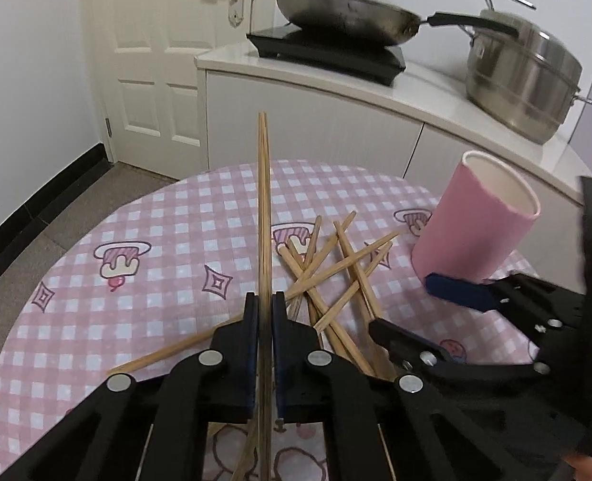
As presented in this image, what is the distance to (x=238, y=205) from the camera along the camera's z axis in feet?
0.918

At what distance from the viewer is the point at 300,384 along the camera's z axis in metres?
0.075

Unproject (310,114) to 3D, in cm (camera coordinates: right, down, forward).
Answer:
(2.6, -20.2, 44.4)

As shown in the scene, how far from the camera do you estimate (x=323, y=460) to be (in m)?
0.142

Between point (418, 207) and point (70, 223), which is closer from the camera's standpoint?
point (418, 207)

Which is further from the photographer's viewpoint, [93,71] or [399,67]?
[93,71]

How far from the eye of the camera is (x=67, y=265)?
199mm

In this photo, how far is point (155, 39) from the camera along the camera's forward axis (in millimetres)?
863

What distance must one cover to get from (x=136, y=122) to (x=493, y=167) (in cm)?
144.2

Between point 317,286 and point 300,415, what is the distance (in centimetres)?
16.1

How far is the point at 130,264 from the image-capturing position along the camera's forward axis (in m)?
0.214

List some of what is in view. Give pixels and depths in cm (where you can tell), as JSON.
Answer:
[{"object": "steel pot", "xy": [524, 72]}, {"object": "frying pan", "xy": [349, 14], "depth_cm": 39.9}, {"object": "pink checked round table", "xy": [167, 239], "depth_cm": 23.9}, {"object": "white counter", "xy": [358, 89], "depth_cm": 39.5}, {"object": "pink paper cup", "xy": [476, 228], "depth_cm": 18.5}, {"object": "white door", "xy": [167, 29], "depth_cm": 82.2}]

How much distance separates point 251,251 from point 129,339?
0.121 meters

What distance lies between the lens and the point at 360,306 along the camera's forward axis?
22.2 centimetres

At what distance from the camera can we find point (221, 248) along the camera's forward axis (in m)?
0.241

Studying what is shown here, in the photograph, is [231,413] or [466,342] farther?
[466,342]

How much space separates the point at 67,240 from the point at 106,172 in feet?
1.680

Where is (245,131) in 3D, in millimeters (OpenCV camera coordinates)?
(-89, -196, 502)
